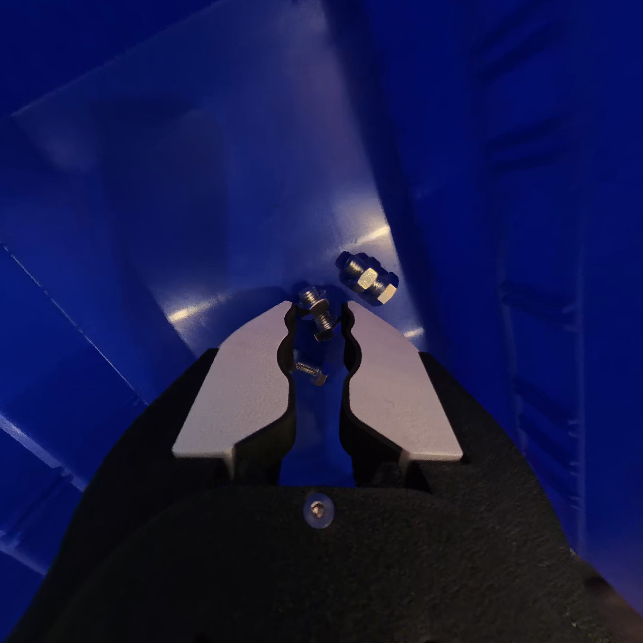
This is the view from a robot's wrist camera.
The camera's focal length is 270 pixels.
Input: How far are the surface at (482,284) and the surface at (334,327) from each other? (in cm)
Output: roughly 7.5 centimetres
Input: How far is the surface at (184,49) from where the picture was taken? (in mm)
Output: roughly 104 millimetres
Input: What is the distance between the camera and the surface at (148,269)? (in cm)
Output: roughly 13.4 centimetres
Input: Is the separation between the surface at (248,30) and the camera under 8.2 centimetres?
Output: no
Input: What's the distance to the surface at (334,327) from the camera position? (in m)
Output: roughly 0.154 metres
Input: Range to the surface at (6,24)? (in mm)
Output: roughly 80 millimetres
